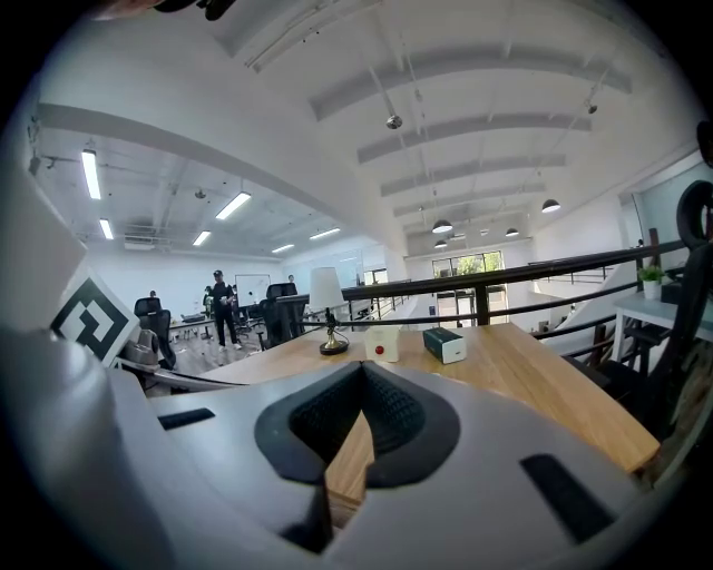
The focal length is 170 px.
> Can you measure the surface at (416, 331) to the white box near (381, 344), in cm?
Roughly 36.3 cm
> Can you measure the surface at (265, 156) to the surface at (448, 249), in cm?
Roughly 611.8 cm
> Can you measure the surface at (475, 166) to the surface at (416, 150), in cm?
Roughly 169.8 cm
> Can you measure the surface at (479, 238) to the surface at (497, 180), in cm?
Roughly 216.0 cm
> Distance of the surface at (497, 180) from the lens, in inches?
Roughly 136.3 in
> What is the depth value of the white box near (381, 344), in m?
Roughly 0.571 m
